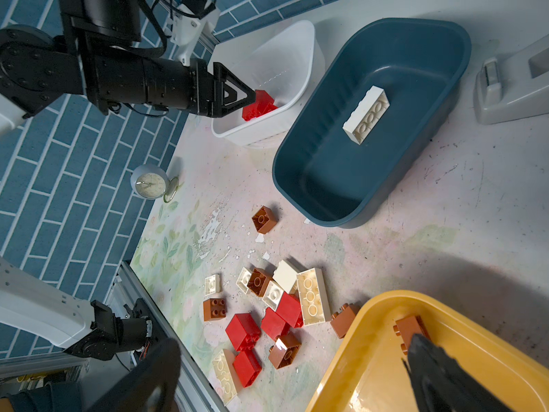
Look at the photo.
Compared with the red lego at pixel x=244, y=332, the white lego at pixel x=370, y=110 sits to the right in the photo.
the on-screen vertical direction for getting the white lego at pixel x=370, y=110 to the red lego at pixel x=244, y=332 is down
